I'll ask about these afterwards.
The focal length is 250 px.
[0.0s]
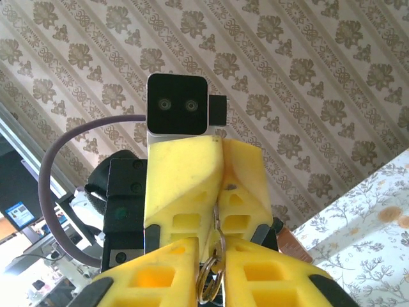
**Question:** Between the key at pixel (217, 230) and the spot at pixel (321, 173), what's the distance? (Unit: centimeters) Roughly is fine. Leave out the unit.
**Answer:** 66

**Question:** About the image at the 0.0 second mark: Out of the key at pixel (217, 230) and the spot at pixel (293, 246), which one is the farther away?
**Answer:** spot at pixel (293, 246)

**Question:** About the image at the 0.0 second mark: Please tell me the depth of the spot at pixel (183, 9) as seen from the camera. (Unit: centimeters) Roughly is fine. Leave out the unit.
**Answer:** 63

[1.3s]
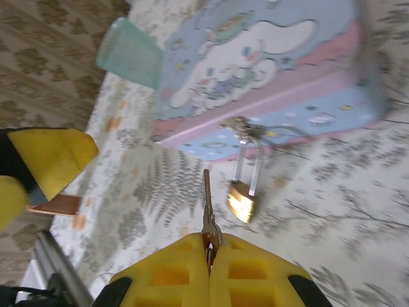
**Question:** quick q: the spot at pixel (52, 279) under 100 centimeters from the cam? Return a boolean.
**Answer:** True

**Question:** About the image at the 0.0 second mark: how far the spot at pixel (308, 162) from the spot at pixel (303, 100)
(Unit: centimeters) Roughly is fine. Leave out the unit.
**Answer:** 16

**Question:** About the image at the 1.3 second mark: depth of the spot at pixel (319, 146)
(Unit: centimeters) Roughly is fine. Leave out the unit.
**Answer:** 19

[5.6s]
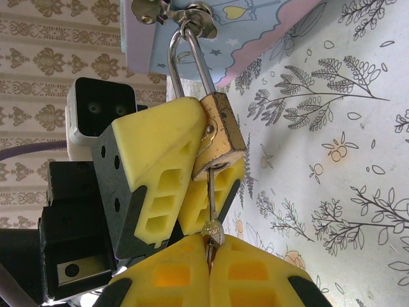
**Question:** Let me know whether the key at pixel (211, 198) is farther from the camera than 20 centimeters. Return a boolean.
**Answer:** False

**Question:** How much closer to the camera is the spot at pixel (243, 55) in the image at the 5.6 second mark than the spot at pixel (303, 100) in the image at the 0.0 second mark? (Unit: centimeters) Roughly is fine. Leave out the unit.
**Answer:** 50

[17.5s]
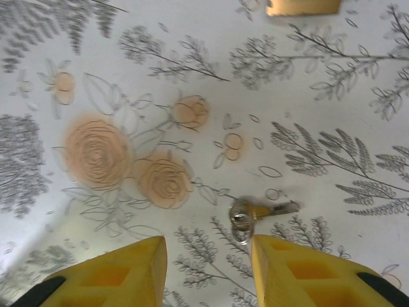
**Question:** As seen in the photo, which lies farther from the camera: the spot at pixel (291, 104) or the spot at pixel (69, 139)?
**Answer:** spot at pixel (69, 139)

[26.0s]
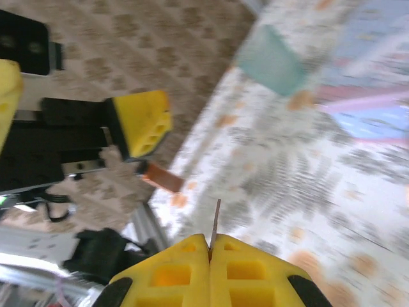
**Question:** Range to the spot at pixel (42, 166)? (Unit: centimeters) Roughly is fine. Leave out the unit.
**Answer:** 17

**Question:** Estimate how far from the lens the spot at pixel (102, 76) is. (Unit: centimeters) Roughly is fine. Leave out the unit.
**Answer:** 67

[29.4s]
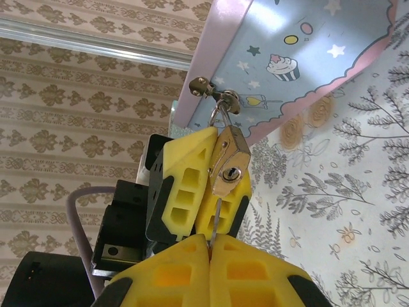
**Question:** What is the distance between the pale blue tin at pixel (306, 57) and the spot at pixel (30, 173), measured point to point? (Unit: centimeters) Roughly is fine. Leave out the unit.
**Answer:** 79

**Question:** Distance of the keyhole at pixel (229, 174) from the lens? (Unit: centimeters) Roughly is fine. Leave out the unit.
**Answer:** 12

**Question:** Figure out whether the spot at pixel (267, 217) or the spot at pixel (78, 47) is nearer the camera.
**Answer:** spot at pixel (267, 217)

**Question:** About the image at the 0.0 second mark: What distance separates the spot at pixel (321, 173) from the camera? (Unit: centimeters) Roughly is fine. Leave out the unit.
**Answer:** 67

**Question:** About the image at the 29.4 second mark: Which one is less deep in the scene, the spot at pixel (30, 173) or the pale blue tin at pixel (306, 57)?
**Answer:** pale blue tin at pixel (306, 57)

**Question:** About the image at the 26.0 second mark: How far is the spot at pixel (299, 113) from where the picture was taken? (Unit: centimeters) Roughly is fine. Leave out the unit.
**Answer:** 37

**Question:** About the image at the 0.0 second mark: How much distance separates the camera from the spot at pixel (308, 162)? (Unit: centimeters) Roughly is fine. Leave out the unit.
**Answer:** 67

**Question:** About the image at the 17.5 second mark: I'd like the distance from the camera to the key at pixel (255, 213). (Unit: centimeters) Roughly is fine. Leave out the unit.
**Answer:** 12

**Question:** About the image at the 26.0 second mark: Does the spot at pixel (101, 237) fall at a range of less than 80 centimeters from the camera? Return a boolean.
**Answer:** True

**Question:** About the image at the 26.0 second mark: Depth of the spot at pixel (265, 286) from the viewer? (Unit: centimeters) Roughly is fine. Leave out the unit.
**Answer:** 6

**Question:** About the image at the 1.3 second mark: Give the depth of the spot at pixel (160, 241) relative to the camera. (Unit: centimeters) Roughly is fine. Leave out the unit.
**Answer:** 29

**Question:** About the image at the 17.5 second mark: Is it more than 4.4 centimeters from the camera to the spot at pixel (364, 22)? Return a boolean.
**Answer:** True

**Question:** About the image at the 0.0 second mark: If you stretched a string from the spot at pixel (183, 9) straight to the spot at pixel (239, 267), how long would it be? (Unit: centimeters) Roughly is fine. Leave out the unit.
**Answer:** 69

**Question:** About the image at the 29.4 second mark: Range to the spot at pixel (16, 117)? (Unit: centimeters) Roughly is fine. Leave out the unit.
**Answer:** 70

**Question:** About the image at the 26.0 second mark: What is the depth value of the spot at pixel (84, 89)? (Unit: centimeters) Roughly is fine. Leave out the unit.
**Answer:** 66

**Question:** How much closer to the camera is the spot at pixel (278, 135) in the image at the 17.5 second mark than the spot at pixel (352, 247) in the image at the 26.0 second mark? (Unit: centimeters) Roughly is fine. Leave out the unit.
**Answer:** 10

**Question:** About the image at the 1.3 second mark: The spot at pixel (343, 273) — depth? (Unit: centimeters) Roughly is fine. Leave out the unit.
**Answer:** 16

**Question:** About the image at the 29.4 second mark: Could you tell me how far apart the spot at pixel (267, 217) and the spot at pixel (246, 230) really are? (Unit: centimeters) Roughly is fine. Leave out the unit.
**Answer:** 6

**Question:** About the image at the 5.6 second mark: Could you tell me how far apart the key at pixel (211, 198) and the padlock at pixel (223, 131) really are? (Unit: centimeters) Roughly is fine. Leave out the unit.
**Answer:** 3

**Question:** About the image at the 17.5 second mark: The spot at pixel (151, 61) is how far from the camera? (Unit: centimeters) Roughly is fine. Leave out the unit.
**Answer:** 13

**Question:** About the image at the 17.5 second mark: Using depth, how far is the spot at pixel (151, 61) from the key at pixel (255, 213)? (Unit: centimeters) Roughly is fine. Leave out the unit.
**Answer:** 9

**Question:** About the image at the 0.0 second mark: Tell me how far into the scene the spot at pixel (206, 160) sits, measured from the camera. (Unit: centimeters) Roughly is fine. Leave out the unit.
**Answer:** 8

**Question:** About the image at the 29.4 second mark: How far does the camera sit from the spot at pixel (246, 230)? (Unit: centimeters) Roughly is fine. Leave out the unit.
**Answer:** 32

